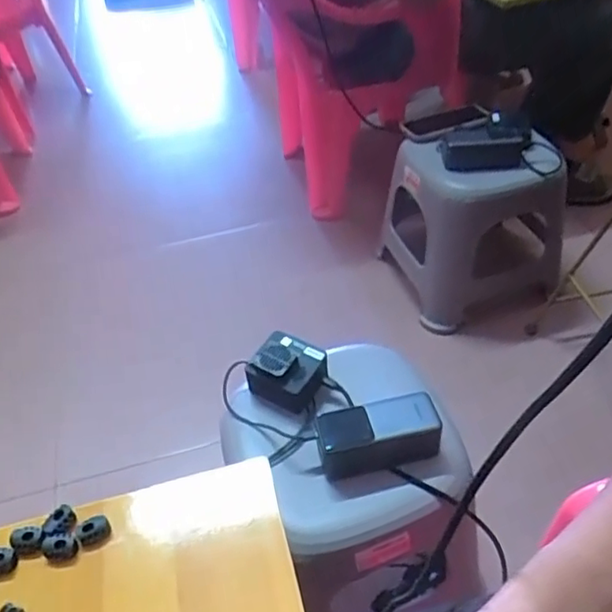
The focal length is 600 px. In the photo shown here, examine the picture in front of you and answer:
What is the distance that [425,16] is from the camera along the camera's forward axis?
106.8cm

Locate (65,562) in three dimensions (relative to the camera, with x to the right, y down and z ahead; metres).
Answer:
(-0.160, 0.171, 0.400)

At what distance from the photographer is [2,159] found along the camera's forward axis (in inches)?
66.66

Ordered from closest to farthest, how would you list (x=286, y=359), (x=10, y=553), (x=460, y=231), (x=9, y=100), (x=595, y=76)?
(x=10, y=553)
(x=286, y=359)
(x=460, y=231)
(x=595, y=76)
(x=9, y=100)

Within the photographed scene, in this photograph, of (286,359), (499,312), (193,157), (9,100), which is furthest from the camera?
(193,157)

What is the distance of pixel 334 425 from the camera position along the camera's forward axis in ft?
2.086

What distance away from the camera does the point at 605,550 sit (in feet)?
0.995

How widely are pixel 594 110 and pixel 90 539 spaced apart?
1.405 meters

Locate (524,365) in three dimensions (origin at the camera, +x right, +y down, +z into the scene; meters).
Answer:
(0.415, 0.113, 1.140)

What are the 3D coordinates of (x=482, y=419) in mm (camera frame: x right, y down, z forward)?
(339, 218, 1157)

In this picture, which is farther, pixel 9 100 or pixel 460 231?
pixel 9 100

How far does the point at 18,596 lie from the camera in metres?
0.384

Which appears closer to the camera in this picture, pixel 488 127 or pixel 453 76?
pixel 488 127

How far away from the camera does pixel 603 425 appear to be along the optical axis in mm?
1201

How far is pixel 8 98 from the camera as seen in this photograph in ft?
5.149

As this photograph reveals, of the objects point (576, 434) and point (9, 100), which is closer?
point (576, 434)

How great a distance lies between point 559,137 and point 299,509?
3.746ft

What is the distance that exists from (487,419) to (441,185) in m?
0.458

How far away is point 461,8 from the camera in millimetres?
1134

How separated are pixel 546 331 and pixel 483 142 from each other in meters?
0.371

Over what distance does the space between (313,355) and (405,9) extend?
2.172 ft

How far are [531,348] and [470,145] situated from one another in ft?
1.301

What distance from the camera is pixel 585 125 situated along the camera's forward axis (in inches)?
54.72
